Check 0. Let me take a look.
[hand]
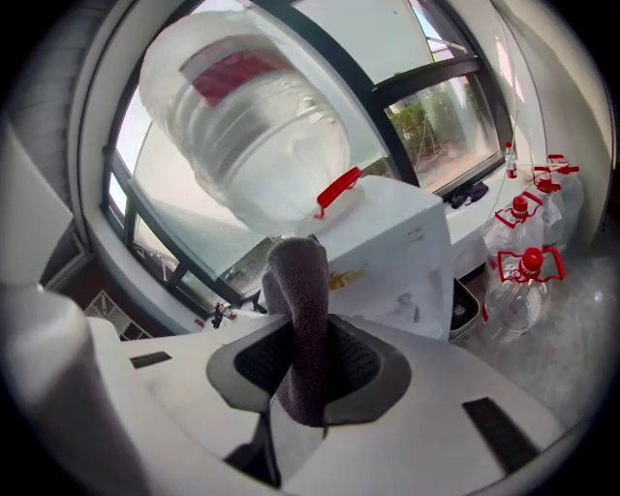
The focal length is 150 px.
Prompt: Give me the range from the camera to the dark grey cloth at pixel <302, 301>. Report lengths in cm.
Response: 9.2

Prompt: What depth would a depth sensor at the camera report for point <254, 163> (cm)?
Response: 15.4

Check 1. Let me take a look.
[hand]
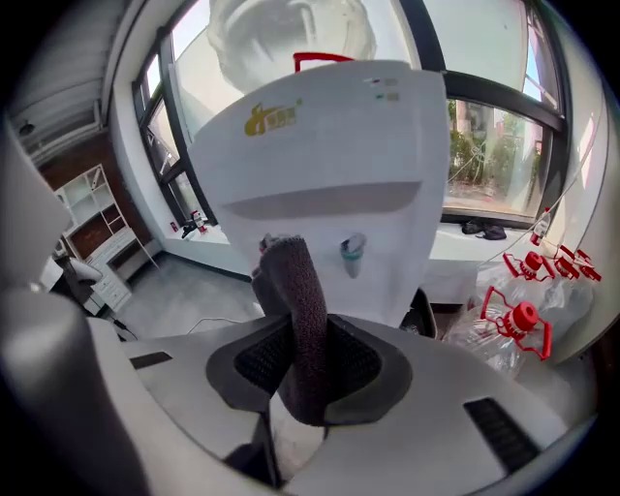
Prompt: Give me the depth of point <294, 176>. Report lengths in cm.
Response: 13.7

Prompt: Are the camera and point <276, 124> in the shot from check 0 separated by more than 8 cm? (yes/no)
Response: yes

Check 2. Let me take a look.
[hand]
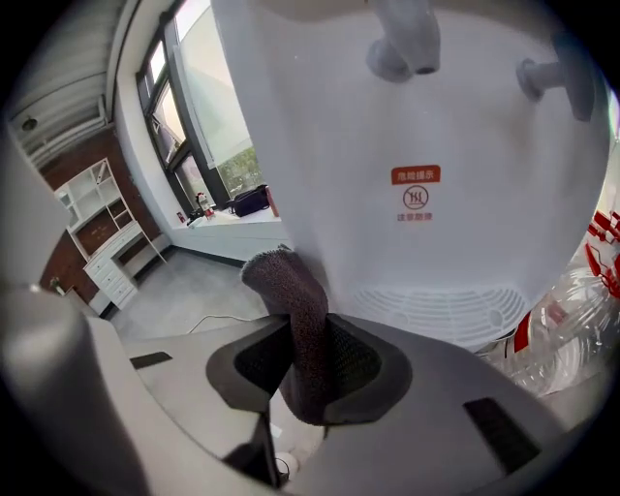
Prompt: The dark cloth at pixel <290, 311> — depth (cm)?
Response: 9.3

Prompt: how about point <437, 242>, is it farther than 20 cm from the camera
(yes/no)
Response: no

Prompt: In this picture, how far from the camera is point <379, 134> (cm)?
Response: 7.7

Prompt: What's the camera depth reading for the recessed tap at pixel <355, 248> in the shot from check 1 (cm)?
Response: 15.2

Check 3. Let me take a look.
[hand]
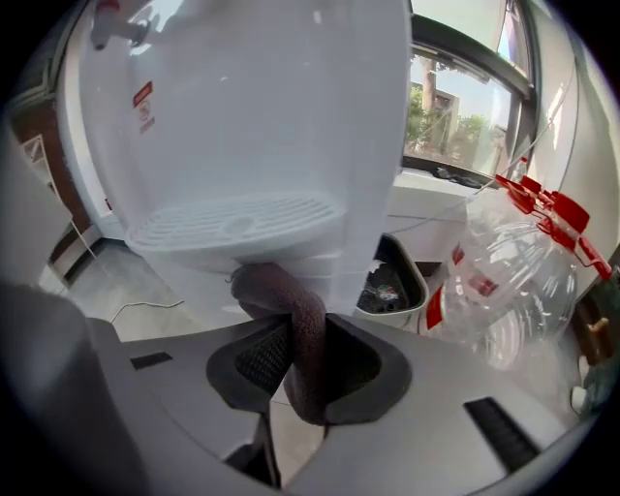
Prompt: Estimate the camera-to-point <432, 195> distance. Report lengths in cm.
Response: 34.8

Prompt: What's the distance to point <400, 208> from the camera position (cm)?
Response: 39.2

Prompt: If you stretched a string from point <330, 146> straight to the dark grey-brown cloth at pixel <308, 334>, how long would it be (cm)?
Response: 12.4

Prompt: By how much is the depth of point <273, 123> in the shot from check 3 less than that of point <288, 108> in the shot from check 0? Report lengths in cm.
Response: 4.9

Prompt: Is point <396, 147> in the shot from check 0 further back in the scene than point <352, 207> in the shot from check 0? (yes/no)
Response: yes

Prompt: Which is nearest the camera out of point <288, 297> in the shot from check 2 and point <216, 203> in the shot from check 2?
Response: point <288, 297> in the shot from check 2

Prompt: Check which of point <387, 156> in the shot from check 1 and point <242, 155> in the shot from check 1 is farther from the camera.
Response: point <242, 155> in the shot from check 1

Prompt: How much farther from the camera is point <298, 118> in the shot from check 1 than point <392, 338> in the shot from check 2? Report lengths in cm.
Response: 3.8

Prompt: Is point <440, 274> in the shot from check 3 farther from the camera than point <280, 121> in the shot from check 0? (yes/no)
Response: yes

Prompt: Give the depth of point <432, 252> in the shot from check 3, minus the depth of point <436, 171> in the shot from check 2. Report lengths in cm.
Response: 39.3

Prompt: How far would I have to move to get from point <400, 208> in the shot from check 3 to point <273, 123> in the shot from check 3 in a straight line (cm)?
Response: 43.0

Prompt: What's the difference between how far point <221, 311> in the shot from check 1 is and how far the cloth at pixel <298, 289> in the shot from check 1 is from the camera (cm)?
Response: 82.3

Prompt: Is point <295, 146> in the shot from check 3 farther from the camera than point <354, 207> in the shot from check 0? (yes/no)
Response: no

